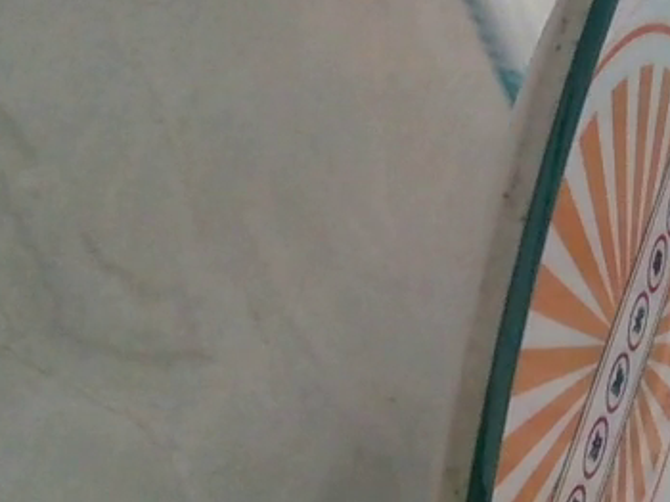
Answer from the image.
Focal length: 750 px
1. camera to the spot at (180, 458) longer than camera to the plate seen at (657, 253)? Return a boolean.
True
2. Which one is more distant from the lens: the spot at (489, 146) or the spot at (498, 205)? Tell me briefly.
The spot at (489, 146), it's more distant.
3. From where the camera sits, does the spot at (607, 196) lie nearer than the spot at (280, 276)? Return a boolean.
True
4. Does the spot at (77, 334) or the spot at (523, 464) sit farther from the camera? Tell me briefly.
It would be the spot at (77, 334).
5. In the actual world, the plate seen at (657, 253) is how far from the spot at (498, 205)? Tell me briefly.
About 101mm, straight-line.
